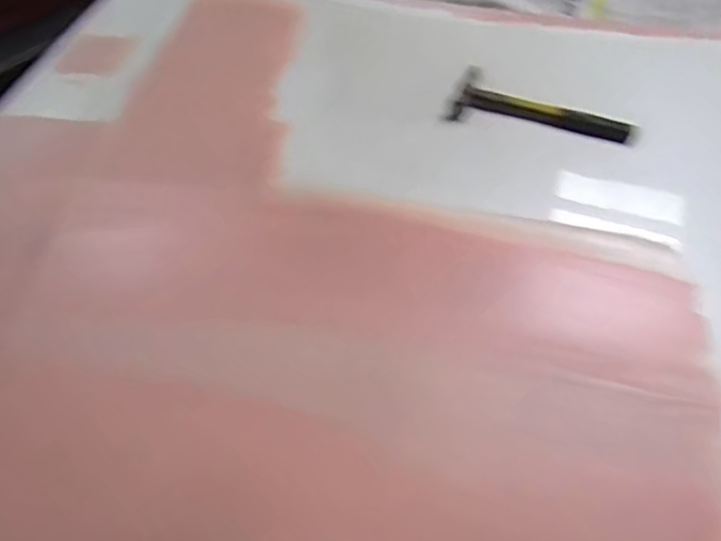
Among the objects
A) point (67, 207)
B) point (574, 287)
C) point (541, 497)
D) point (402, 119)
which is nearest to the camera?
point (541, 497)

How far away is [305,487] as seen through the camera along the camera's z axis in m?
0.58

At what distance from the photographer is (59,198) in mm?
753

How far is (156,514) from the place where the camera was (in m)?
0.55

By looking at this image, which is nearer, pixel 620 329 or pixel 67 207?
pixel 620 329

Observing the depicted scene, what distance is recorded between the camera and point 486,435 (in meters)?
0.57

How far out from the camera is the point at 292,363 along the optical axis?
2.034 ft

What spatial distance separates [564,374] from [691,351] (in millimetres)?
147

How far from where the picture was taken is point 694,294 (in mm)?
615

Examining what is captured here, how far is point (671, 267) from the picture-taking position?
0.64 meters

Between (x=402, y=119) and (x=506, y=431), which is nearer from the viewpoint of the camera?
(x=506, y=431)

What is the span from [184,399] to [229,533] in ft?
0.48

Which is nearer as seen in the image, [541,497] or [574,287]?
[541,497]

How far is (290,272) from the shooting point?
642 mm

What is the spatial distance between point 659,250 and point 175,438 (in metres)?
0.59

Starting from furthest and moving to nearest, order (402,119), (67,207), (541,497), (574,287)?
(402,119), (67,207), (574,287), (541,497)

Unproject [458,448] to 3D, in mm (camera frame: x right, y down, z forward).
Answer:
(104, 188, 576)

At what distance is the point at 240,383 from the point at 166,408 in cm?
8.1

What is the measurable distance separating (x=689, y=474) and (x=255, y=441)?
43.5 cm

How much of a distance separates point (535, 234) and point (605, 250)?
8.7 centimetres

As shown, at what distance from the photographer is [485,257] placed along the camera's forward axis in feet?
2.04

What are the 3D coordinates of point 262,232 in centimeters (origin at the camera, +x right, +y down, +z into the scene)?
(-11.9, -4.6, 66.6)

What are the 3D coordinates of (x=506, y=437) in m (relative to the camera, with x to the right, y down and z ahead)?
(0.151, 0.173, 0.562)
